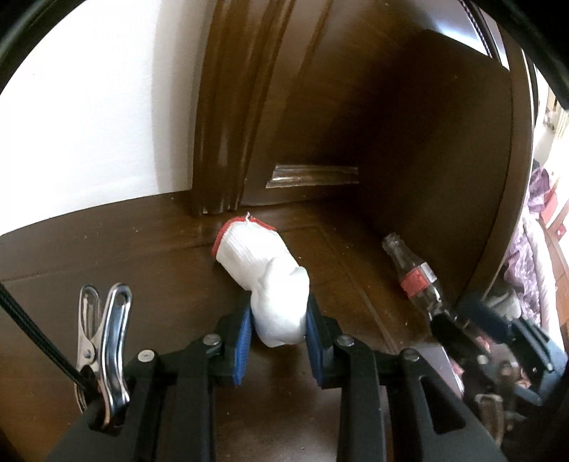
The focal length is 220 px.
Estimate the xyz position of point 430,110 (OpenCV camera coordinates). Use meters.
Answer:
(0.140, -0.119, 0.133)

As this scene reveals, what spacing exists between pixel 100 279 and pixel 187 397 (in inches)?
4.76

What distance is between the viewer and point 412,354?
0.07 meters

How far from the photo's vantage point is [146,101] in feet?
0.37

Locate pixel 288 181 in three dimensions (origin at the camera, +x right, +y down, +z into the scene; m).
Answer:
(0.011, -0.055, 0.194)

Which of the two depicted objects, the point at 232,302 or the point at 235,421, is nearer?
the point at 235,421

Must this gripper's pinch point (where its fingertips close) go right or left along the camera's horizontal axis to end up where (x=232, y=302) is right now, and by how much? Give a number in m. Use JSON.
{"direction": "left", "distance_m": 0.030}

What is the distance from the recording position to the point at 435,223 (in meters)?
0.16

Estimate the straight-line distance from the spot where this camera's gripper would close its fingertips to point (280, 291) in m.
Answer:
0.02

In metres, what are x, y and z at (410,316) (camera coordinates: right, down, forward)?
(0.125, 0.069, 0.167)

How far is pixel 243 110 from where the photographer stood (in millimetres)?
121

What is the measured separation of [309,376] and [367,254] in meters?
0.13

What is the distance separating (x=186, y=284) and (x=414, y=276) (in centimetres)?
18.3

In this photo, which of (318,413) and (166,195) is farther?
(166,195)

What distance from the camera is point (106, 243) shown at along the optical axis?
135mm

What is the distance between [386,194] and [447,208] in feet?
0.24

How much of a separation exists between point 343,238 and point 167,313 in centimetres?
16.7

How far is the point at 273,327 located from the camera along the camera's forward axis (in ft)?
0.35

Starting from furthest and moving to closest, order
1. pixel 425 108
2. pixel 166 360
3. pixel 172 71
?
pixel 425 108, pixel 172 71, pixel 166 360

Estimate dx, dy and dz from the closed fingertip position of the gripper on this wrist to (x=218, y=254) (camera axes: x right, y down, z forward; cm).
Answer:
(-3.8, -2.6, 1.0)

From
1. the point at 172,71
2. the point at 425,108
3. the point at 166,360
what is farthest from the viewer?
the point at 425,108

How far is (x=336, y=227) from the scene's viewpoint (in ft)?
0.70

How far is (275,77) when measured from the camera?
0.11m

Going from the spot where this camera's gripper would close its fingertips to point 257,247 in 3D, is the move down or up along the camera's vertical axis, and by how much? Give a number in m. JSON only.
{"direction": "up", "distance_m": 0.031}

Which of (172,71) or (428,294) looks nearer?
(172,71)

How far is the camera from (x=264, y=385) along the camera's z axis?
11.1 cm

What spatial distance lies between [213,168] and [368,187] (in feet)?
0.56
